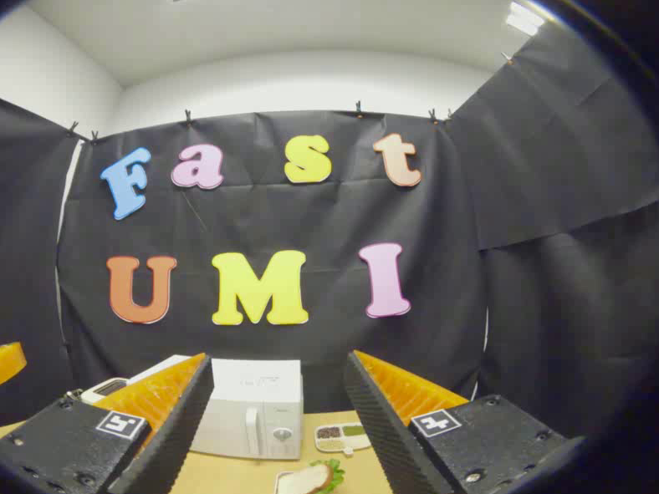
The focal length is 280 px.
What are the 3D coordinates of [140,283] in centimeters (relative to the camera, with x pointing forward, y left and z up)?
(82.0, 70.3, -16.1)

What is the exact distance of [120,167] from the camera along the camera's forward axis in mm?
874

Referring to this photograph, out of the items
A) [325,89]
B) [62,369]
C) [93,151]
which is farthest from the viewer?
[325,89]

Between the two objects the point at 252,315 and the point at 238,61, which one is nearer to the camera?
the point at 252,315

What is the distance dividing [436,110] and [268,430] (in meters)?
1.660

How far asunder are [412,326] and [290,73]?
6.471ft

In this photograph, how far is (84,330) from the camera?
0.696 metres

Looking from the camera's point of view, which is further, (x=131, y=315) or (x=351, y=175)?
(x=351, y=175)

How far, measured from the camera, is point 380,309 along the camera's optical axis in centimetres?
93.9

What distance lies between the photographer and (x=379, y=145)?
43.22 inches

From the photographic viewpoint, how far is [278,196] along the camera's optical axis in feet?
3.305

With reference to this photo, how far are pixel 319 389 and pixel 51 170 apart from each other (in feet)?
4.826

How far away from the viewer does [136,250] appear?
843 millimetres

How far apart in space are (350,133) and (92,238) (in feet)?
4.077

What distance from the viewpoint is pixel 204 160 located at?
982mm

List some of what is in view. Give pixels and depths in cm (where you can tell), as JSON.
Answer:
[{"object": "white divided dish", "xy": [343, 443], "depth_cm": 54.0}, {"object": "wooden table", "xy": [233, 488]}, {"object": "white microwave oven", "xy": [250, 421], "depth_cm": 41.1}]

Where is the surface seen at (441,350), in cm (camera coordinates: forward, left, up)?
(92.8, -46.3, -45.0)

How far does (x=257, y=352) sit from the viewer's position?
0.863 meters
